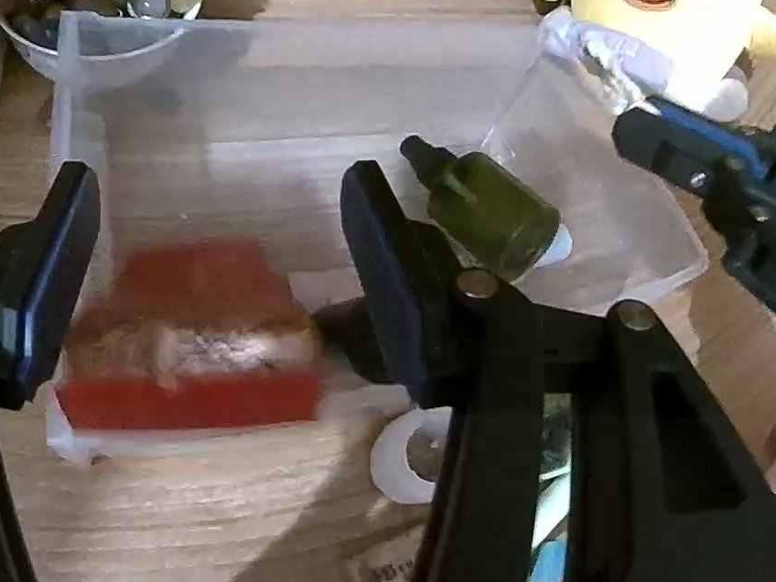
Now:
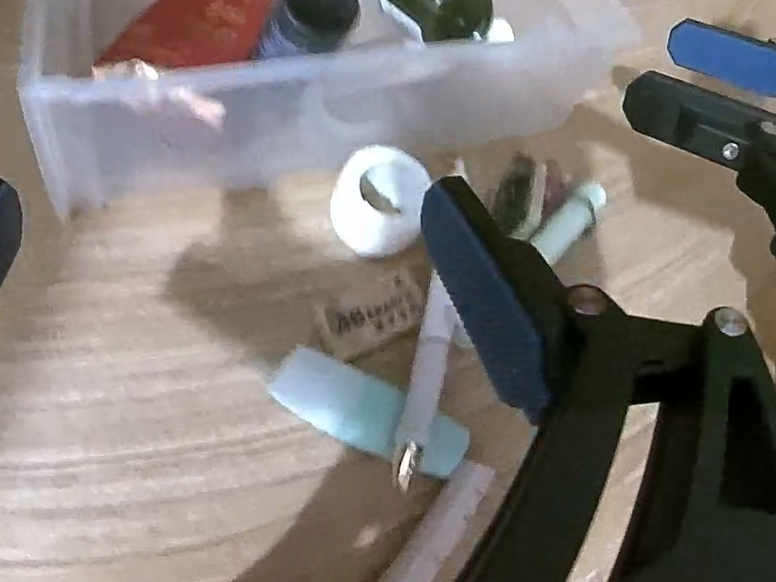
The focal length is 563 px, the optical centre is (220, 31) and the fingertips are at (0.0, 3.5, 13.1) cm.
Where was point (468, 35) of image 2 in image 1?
[525, 257]
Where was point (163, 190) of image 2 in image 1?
[193, 444]
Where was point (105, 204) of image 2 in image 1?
[129, 451]
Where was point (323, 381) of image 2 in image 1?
out of view
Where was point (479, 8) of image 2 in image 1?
[545, 237]
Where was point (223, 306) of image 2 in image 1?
[252, 558]
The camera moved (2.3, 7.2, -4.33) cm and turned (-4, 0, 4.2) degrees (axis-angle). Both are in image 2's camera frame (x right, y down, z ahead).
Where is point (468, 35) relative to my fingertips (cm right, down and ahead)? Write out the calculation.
In image 1: (525, 257)
Lens distortion: too large to triangulate
Depth by eye ≈ 25.4 cm
Right of the camera ≈ 12.0 cm
Down from the camera ≈ 0.2 cm
From the fingertips = (right, down, depth) − fingertips = (12.0, 0.2, 25.4) − (0.0, 3.5, 13.1) = (12.0, -3.3, 12.3) cm
Would closing now pinch that exact spot? no
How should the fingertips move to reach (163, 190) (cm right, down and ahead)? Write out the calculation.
In image 1: (193, 444)
Lens distortion: too large to triangulate
Depth by eye ≈ 21.0 cm
Right of the camera ≈ -2.2 cm
Down from the camera ≈ 6.2 cm
From the fingertips = (right, down, depth) − fingertips = (-2.2, 6.2, 21.0) − (0.0, 3.5, 13.1) = (-2.2, 2.7, 7.9) cm
Would closing now pinch that exact spot? no
